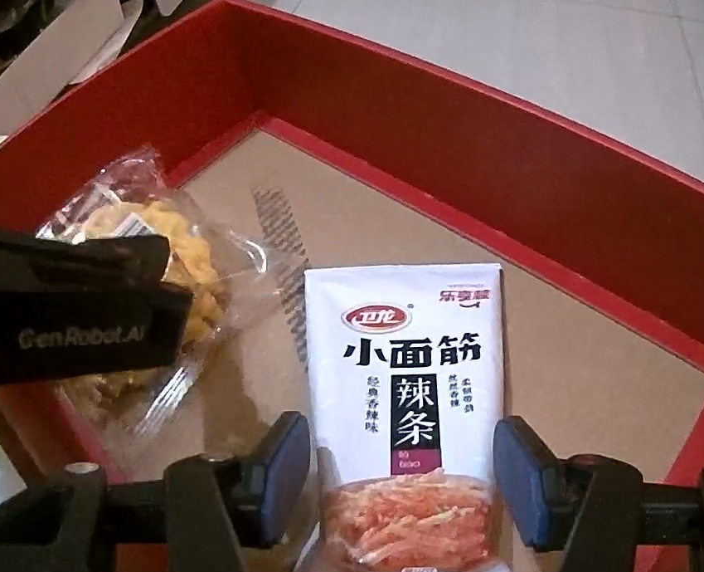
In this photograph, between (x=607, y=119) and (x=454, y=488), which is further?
(x=607, y=119)

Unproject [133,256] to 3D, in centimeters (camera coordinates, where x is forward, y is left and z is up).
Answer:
(15.0, 5.6, 0.8)

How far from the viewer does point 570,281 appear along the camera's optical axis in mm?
219

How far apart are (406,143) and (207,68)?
10.5cm

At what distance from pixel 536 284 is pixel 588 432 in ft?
0.201

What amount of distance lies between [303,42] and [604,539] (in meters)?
0.225

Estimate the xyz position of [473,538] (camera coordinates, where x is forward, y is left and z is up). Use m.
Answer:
(0.147, -0.030, -0.065)

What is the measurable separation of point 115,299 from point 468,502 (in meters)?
0.101

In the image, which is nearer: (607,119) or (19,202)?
(19,202)

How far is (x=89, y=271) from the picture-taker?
129 mm

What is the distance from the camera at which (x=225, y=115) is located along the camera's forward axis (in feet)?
0.956

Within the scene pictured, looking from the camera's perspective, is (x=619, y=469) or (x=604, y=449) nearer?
(x=619, y=469)

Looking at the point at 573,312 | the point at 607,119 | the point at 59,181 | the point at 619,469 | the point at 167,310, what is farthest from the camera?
the point at 607,119

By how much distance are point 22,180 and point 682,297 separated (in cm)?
26.1

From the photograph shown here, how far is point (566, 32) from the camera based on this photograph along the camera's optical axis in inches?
29.87

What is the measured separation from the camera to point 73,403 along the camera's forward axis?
197 mm

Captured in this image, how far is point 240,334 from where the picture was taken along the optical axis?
0.227 metres

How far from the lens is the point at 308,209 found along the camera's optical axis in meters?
0.262

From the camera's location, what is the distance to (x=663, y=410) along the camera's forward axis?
186mm

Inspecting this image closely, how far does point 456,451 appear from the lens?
16.5 cm

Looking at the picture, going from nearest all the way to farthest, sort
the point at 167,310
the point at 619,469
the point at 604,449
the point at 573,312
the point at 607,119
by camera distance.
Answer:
the point at 619,469
the point at 167,310
the point at 604,449
the point at 573,312
the point at 607,119

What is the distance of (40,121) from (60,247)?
136 mm

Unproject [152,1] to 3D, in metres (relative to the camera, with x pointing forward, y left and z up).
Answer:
(0.703, 0.261, 0.362)
